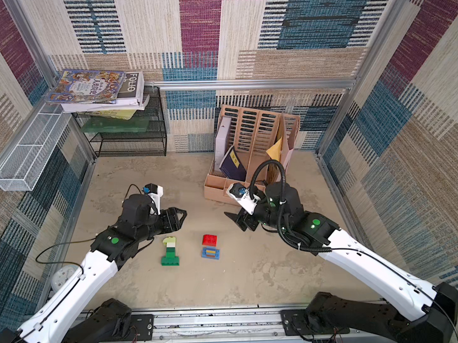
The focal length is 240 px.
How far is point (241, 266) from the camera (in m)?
0.870
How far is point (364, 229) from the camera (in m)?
0.965
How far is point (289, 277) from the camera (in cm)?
84.6
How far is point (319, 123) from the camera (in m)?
1.141
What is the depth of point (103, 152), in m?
1.139
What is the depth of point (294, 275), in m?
0.853
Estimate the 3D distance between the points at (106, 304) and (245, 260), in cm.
48.1
